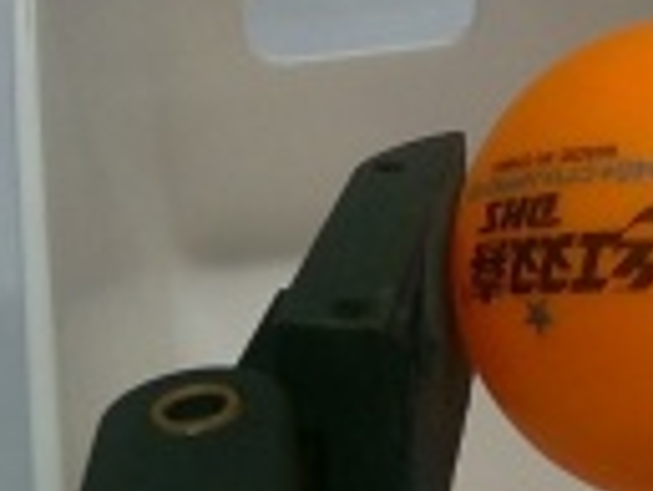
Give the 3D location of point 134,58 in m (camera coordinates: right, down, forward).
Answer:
(-0.030, -0.031, 0.192)

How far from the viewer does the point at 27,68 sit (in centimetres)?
15.0

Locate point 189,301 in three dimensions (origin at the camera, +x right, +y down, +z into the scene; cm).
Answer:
(-2.6, 1.1, 23.7)

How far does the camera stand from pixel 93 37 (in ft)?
0.592

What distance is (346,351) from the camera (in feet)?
0.248

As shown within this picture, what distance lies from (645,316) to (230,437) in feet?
0.093

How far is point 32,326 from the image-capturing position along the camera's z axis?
0.132 meters

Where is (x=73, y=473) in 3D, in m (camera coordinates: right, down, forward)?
(-0.026, 0.024, 0.128)

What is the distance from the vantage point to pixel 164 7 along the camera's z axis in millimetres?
187

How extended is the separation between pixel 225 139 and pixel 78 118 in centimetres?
4.5

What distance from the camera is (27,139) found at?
0.145 metres

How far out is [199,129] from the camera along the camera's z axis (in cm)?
21.3

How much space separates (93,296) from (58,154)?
0.84 inches

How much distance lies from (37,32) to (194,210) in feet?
0.253

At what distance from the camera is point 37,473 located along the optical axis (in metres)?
0.123

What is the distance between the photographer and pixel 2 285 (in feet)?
0.813
